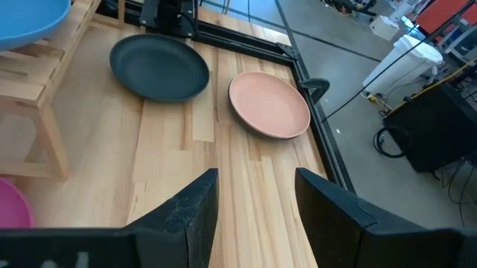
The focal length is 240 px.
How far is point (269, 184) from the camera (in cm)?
45.5
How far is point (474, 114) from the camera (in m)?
1.854
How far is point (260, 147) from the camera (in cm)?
49.8
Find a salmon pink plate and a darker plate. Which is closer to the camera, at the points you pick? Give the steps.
Salmon pink plate: pixel (269, 104), depth ≈ 59.0 cm
Darker plate: pixel (158, 66), depth ≈ 51.3 cm
Comparison: 51.3 < 59.0
Closer to the camera: darker plate
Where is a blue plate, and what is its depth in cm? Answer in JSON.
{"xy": [32, 18], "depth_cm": 24.0}
